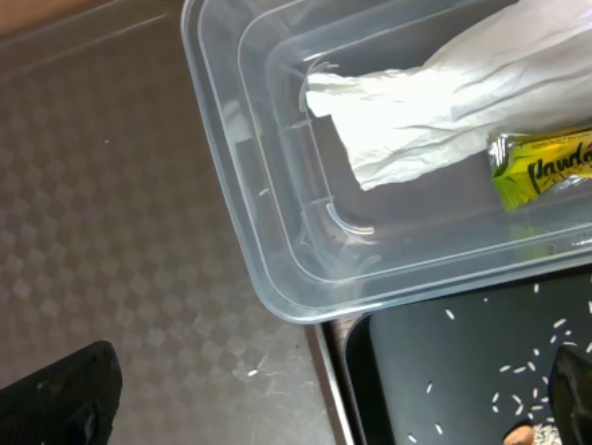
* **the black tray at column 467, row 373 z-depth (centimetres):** 25.0
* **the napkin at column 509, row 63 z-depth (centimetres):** 20.8
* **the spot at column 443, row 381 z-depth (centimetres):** 25.4
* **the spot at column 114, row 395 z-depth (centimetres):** 9.8
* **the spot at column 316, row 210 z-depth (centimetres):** 25.6
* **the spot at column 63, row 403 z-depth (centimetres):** 8.0
